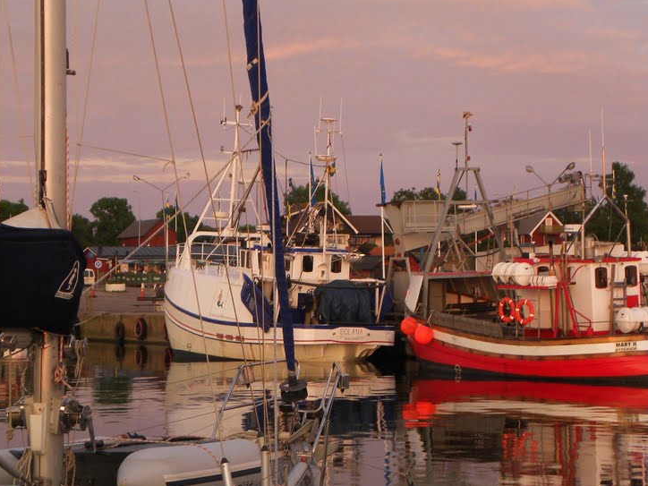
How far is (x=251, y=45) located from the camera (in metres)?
10.9

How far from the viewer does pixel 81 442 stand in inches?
465

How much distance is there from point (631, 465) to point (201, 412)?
13199 mm

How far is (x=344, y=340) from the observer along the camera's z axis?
41.3m

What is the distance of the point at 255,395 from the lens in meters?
29.6

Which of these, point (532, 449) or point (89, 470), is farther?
point (532, 449)

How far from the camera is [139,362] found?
155 ft

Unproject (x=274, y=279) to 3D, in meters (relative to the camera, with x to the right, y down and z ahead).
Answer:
(-0.55, 0.41, 11.53)

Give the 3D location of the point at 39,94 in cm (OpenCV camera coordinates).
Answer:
(-262, -137, 942)

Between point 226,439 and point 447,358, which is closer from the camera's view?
point 226,439

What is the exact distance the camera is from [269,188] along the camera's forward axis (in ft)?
34.5

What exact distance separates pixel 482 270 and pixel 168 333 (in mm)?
14427

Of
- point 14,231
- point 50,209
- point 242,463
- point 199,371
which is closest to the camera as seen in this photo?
point 14,231

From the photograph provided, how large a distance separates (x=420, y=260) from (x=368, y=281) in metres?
9.52

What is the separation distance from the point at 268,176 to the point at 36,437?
3.44 metres

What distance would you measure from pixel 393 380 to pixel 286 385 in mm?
24572

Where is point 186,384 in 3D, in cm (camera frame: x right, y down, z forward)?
(-502, 516, 3778)

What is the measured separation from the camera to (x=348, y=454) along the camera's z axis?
22637 mm

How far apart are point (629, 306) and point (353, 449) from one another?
15.8 metres

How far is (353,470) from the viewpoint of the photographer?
20649 mm

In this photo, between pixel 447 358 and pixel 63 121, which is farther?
pixel 447 358

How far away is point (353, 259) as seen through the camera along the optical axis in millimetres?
47217

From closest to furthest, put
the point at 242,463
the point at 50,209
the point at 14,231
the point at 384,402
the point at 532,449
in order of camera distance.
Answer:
the point at 14,231, the point at 50,209, the point at 242,463, the point at 532,449, the point at 384,402
